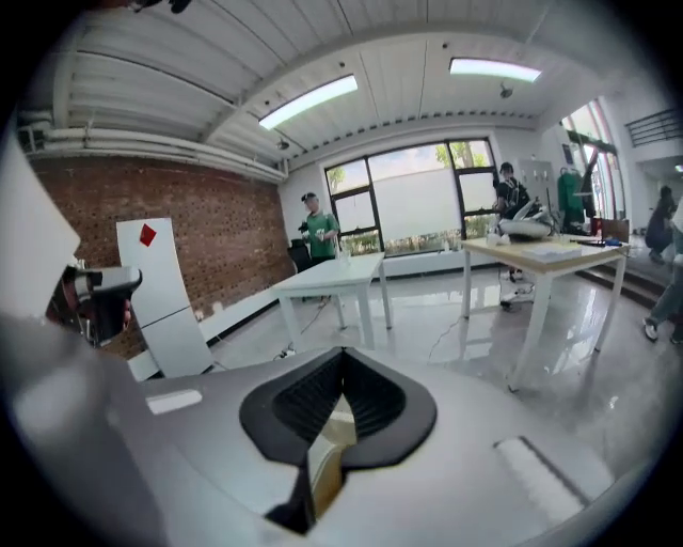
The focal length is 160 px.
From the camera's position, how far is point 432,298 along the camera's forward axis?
1985mm

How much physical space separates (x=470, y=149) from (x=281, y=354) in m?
4.528

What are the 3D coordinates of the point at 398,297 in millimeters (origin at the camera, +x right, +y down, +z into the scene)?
(762, 423, 2276)

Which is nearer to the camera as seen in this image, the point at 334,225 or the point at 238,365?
the point at 238,365

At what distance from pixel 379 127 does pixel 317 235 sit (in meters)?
2.369

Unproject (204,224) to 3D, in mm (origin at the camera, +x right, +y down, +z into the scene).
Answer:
(-1998, -616, 1783)

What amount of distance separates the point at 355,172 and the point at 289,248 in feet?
6.759

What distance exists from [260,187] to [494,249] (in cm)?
370.2

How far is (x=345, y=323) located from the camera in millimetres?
1707

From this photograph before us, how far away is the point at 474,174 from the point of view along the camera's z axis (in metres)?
2.397

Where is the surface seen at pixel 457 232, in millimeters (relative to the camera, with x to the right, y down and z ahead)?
(2195, -722, 2790)

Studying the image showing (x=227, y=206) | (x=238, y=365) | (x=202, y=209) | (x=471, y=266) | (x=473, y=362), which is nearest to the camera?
(x=473, y=362)

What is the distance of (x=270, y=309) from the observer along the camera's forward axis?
2.708 meters

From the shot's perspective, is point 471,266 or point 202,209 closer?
point 202,209

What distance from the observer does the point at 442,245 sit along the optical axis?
2940mm

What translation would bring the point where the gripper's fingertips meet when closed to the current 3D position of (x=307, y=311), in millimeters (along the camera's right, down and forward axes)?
(-573, 587, 2219)

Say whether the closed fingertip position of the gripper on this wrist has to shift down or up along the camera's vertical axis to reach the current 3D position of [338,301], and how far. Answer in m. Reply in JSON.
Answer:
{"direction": "down", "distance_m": 0.292}

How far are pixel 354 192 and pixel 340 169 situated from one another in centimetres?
61.9

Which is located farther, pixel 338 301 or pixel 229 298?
pixel 229 298

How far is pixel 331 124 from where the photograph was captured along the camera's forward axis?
2.124 m

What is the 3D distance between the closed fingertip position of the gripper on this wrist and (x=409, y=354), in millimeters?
1299

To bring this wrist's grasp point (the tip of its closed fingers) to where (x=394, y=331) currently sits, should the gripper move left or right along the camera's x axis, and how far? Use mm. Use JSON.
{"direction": "right", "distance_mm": 474}

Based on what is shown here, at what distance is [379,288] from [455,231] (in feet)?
6.292

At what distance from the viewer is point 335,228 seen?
223.5 centimetres

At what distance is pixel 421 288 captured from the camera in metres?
2.401

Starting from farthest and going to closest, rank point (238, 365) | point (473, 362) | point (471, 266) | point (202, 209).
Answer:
point (471, 266), point (202, 209), point (238, 365), point (473, 362)

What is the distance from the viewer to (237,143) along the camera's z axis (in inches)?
75.67
